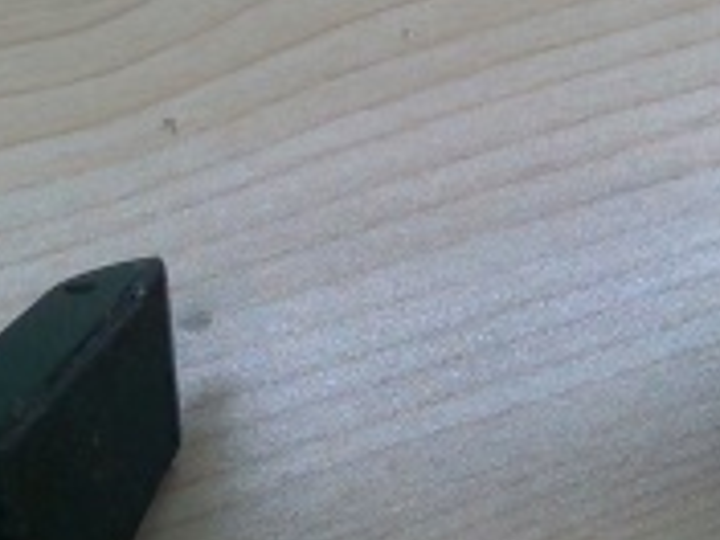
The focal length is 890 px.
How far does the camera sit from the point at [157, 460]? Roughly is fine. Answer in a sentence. It's roughly 0.10 m from the lens.
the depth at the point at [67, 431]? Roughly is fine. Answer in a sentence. I'd say 0.08 m.
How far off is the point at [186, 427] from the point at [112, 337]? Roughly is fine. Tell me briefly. 0.06 m or so.
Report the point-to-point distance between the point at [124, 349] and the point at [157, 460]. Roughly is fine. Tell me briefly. ~0.02 m
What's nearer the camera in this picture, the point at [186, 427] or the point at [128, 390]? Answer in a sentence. I'd say the point at [128, 390].
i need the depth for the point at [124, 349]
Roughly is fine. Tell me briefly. Close to 0.09 m.
